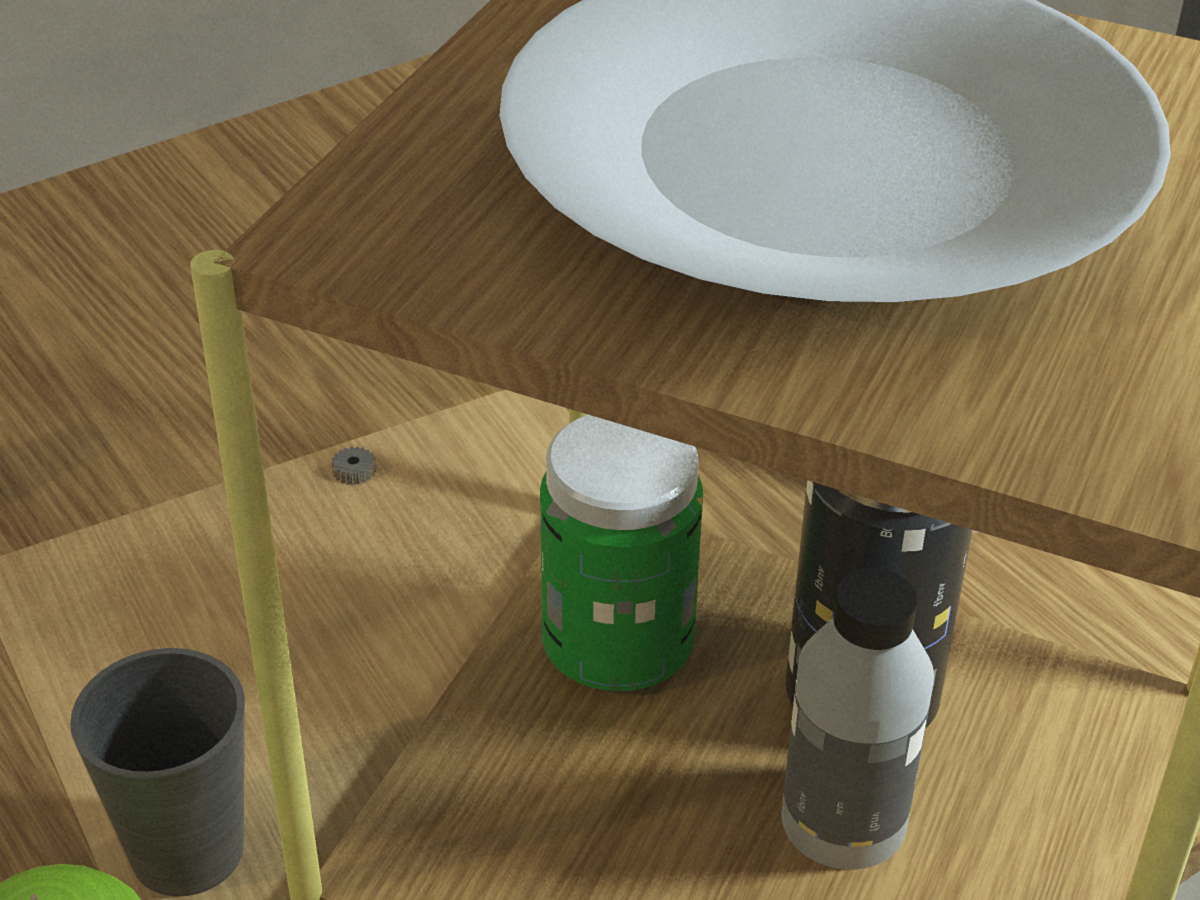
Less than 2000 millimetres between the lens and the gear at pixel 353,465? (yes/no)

yes

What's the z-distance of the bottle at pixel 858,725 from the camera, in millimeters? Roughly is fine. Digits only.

723

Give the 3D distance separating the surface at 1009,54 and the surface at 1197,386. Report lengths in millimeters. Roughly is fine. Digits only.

164

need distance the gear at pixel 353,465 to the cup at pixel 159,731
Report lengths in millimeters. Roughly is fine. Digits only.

224

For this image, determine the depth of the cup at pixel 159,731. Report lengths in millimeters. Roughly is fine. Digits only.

790

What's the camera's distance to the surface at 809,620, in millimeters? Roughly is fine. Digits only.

796

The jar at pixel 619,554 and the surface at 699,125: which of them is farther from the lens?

jar at pixel 619,554

